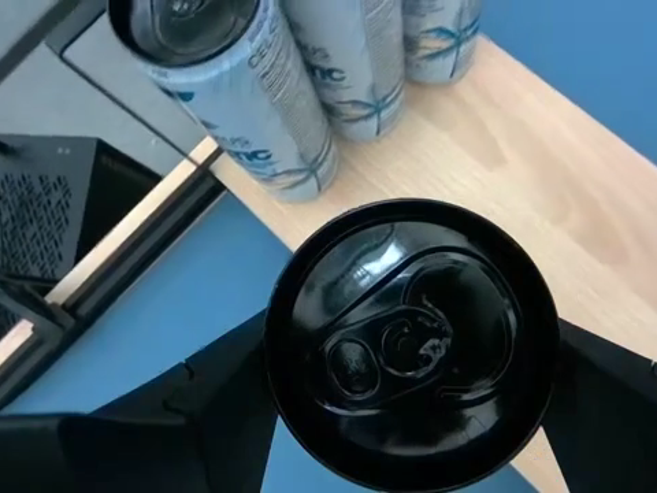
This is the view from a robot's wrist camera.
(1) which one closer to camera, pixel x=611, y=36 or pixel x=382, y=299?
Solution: pixel x=382, y=299
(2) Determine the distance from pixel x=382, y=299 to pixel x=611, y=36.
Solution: 358mm
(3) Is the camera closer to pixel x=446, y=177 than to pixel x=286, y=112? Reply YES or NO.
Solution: NO
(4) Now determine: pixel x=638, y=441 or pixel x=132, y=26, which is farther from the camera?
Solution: pixel x=132, y=26
